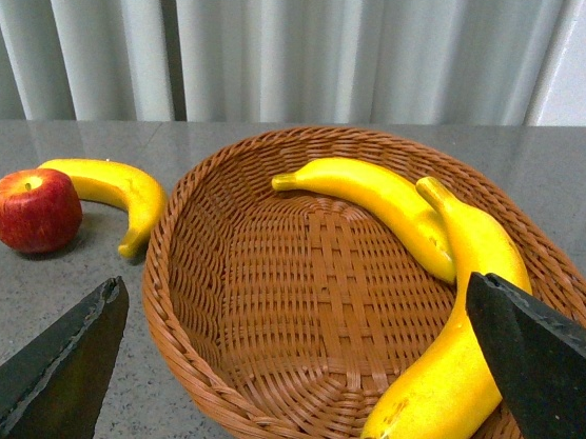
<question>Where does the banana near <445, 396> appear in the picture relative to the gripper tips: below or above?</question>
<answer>below</answer>
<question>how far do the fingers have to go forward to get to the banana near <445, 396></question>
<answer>38 millimetres</answer>
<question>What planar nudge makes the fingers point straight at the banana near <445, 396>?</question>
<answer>78 millimetres right, 100 millimetres down</answer>
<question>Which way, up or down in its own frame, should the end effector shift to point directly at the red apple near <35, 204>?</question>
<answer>down</answer>
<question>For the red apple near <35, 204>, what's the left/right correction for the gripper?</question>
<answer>180 millimetres left</answer>
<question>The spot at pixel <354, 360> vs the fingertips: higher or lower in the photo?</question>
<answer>lower</answer>
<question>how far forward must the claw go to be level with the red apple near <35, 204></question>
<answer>205 millimetres</answer>
